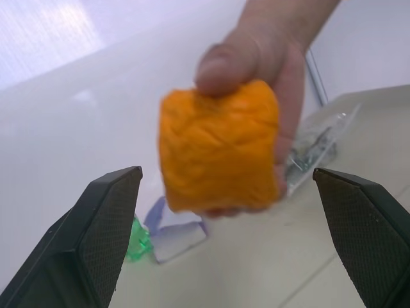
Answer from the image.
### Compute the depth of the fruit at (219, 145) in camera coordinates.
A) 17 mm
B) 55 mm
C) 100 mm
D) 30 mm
C) 100 mm

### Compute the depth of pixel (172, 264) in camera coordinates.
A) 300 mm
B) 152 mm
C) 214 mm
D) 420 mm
D) 420 mm

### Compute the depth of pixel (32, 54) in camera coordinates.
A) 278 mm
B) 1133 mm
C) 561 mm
C) 561 mm

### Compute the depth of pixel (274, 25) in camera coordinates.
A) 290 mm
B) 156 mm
B) 156 mm

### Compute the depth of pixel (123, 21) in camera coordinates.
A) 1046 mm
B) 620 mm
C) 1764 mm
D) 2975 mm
B) 620 mm

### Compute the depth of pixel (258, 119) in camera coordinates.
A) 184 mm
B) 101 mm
B) 101 mm

